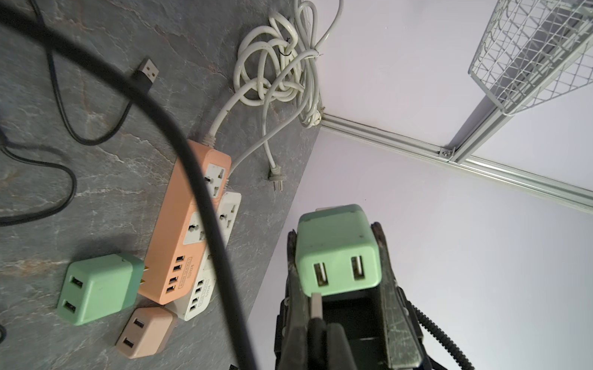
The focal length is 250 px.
What's the length of the vector from point (158, 329) to point (70, 134)?
[A] 685 mm
[B] 203 mm
[C] 456 mm
[D] 304 mm
Answer: B
Looking at this photo, is point (339, 142) or point (532, 130) farther from where the picture was taken?
[A] point (339, 142)
[B] point (532, 130)
Answer: A
Verify: point (70, 134) has smaller depth from the camera than point (322, 102).
[A] No
[B] Yes
Answer: B
